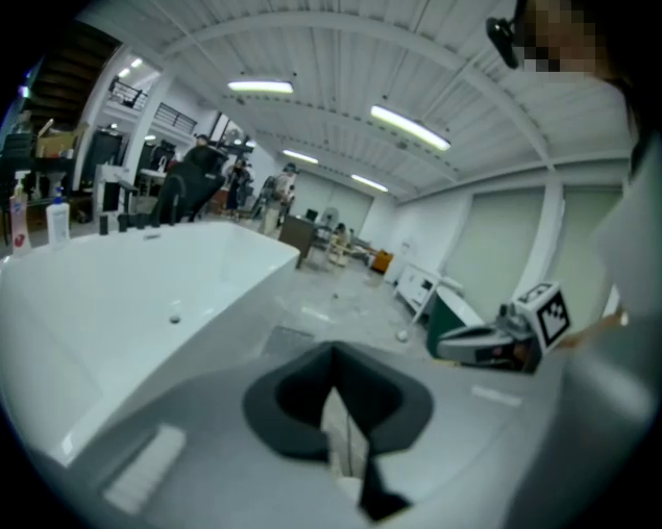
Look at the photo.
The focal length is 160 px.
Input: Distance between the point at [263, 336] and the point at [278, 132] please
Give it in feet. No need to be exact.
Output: The segment joining the point at [263, 336] and the point at [278, 132] has a length of 19 feet.
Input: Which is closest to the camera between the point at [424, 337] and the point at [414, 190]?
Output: In this photo, of the point at [424, 337] and the point at [414, 190], the one closer to the camera is the point at [424, 337].
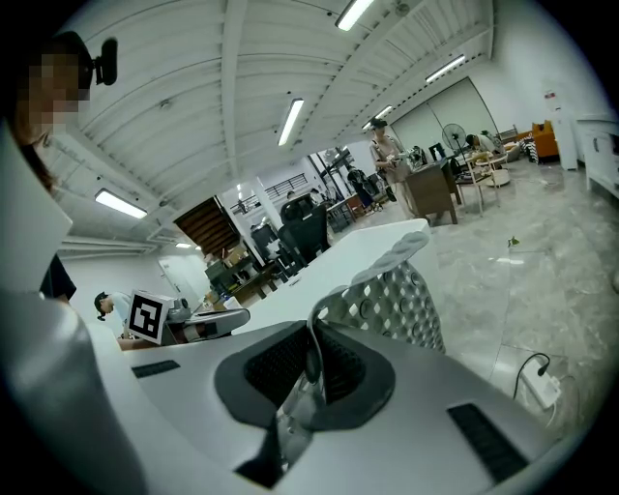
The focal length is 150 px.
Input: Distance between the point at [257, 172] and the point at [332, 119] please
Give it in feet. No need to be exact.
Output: The segment joining the point at [257, 172] and the point at [332, 119] has a length of 9 feet.
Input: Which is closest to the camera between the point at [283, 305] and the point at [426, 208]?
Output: In this photo, of the point at [283, 305] and the point at [426, 208], the one closer to the camera is the point at [283, 305].
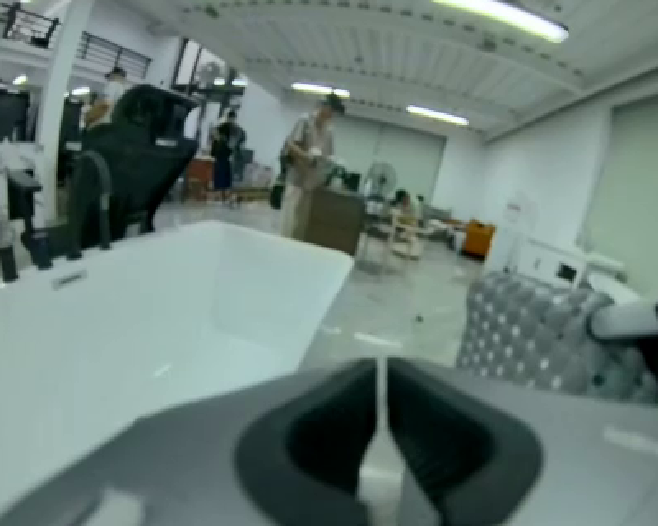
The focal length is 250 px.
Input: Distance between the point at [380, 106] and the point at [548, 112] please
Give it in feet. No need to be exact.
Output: The segment joining the point at [380, 106] and the point at [548, 112] has a length of 11 feet.
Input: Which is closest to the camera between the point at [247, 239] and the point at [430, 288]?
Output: In this photo, of the point at [247, 239] and the point at [430, 288], the one closer to the camera is the point at [247, 239].
